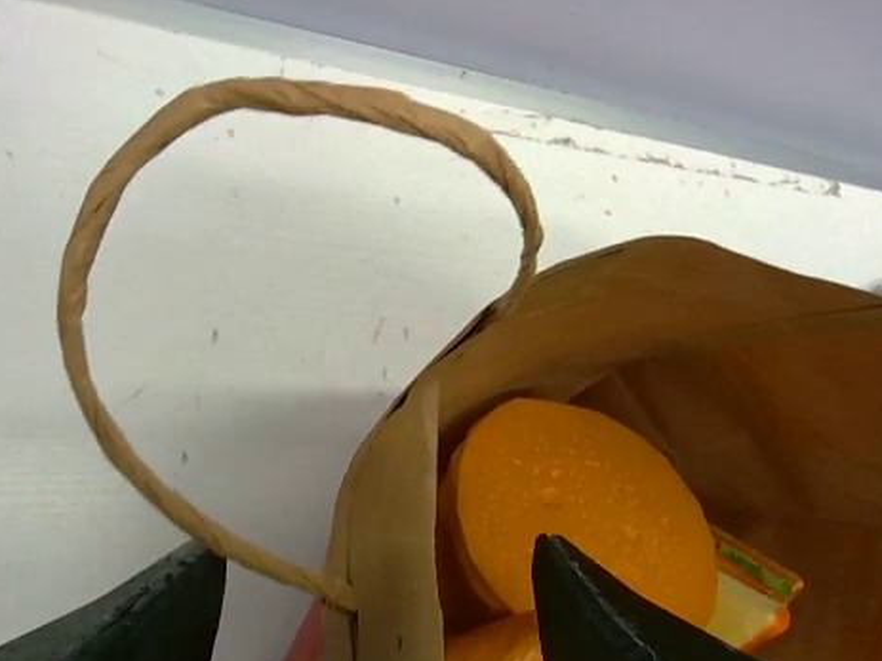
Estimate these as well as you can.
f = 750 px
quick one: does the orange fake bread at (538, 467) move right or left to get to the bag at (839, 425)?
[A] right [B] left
A
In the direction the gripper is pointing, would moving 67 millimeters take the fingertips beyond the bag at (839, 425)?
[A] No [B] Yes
A
